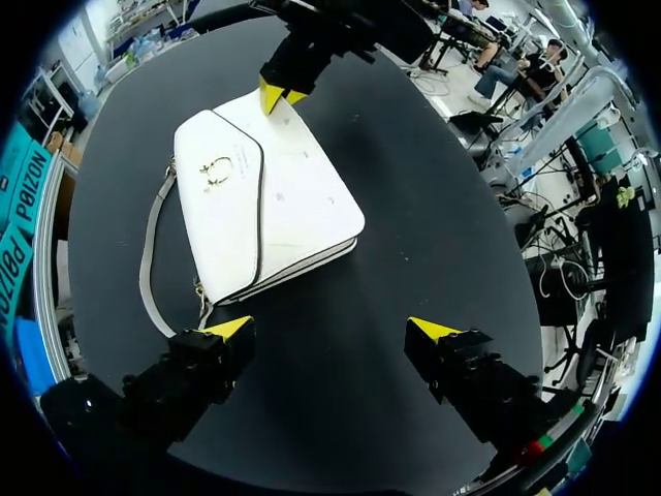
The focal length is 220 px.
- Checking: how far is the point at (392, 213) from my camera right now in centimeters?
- ~22.2 centimeters.
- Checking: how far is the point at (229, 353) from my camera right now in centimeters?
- ~7.6 centimeters.
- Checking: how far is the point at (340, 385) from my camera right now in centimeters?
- ~17.7 centimeters.
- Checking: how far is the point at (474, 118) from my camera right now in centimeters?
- ~78.4 centimeters.
